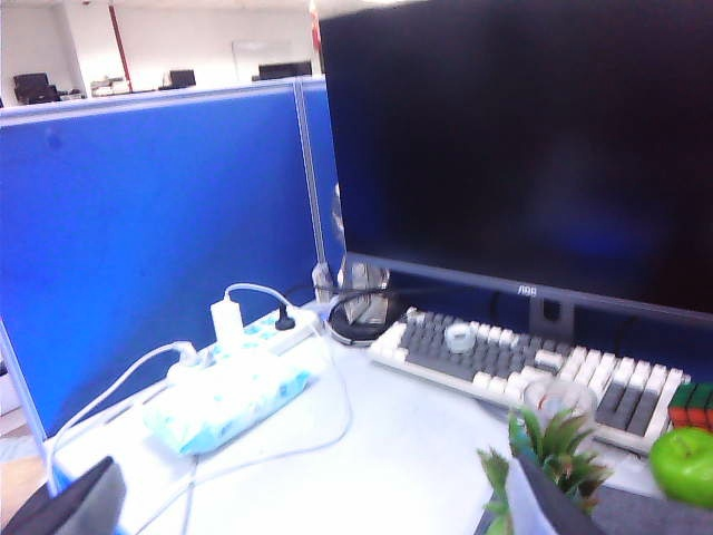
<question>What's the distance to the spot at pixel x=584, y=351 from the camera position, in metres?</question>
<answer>0.725m</answer>
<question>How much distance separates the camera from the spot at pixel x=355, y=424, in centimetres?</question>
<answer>71.5cm</answer>
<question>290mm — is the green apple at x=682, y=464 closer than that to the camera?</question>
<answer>No</answer>
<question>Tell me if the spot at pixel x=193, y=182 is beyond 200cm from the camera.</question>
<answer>No</answer>
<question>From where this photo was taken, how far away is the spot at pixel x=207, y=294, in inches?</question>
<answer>36.0in</answer>
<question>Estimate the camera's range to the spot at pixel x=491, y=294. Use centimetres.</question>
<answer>86.9cm</answer>
